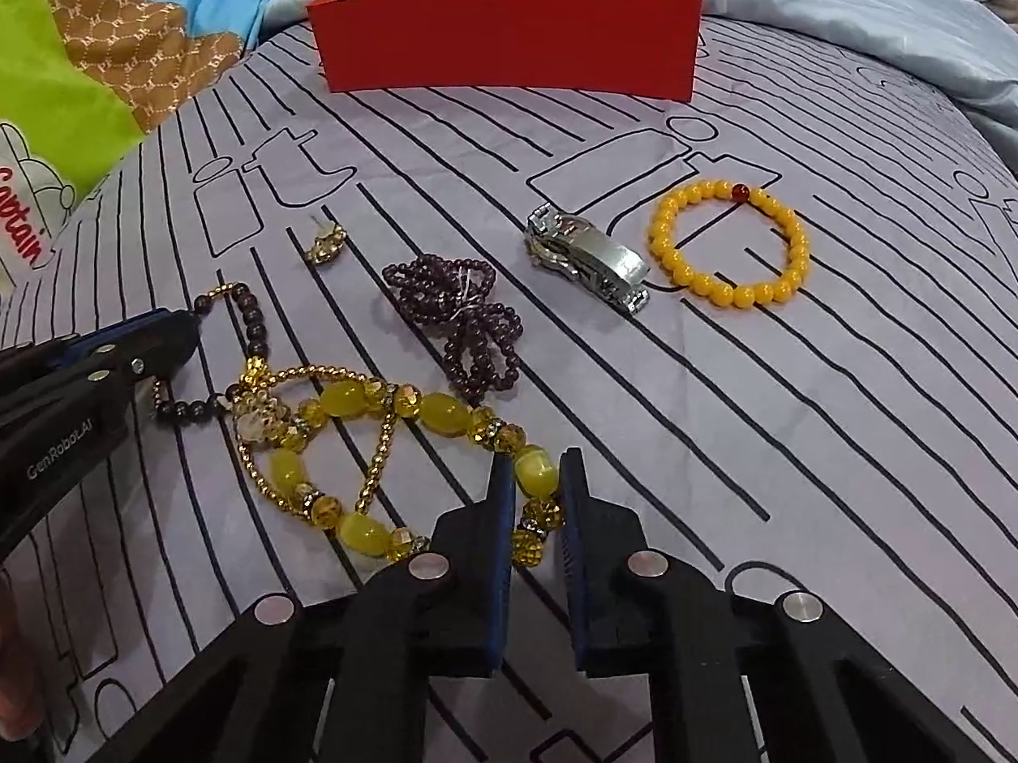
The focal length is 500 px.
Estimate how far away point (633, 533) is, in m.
0.091
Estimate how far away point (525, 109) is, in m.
0.239
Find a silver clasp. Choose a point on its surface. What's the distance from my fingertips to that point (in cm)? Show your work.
Where the fingertips would meet: at (543, 484), depth: about 12.9 cm
Silver clasp: at (565, 245), depth: about 15.9 cm
Ahead = object depth - fingertip depth = 15.9 - 12.9 = 3.0 cm
Right of the fingertips: about 0.7 cm
Down from the fingertips: about -6.9 cm
Straight-line distance = sqrt(ahead^2 + right^2 + down^2) = sqrt(3.0^2 + 0.7^2 + (-6.9)^2) = 7.6 cm
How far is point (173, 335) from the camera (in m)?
0.145
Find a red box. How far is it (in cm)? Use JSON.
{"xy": [565, 15], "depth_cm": 21.4}
